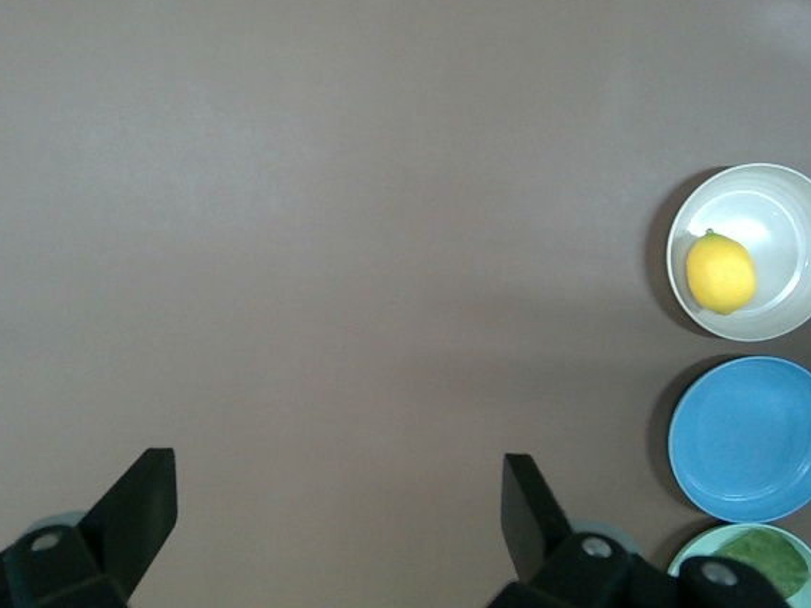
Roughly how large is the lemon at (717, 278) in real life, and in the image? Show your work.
Physical size ≈ 7.5 cm
Edges: (704, 306), (736, 242)
Size in pixels = sqrt((736 - 704)^2 + (306 - 242)^2) = 72 px
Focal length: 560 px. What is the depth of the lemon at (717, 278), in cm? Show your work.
Depth = focal length * physical size / size in pixels = 560 * 7.5 / 72 = 58.3 cm
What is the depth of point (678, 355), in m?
0.642
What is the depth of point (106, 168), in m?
0.611
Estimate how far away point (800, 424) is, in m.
0.646
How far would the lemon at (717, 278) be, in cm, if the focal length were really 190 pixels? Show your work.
Depth = focal length * physical size / size in pixels = 190 * 7.5 / 72 = 19.8 cm
